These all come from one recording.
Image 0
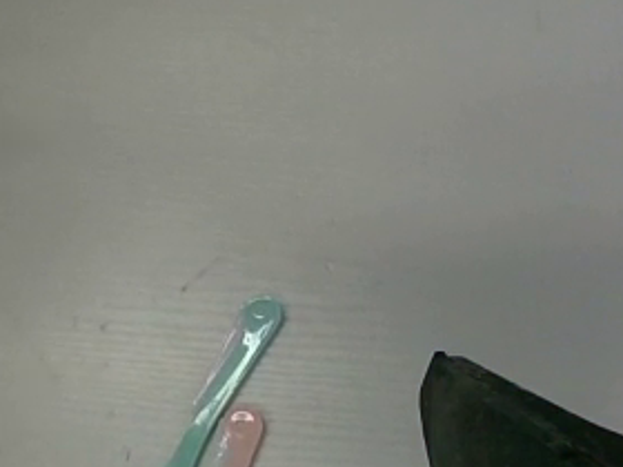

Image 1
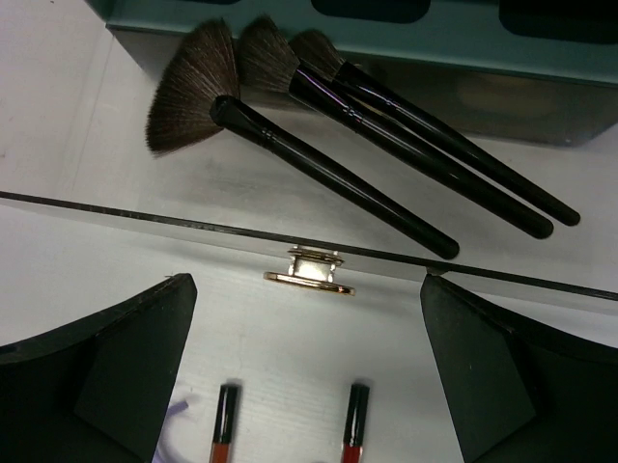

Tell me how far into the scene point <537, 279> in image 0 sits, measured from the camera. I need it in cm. roughly 34.1 cm
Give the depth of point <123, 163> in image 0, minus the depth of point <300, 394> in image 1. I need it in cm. 8.8 cm
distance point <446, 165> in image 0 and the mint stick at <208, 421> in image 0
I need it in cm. roughly 13.5 cm
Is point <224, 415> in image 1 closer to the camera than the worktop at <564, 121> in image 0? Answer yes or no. yes
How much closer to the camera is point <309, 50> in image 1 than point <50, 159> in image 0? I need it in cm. 15.6 cm
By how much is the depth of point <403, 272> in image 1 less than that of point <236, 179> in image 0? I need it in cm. 7.9 cm
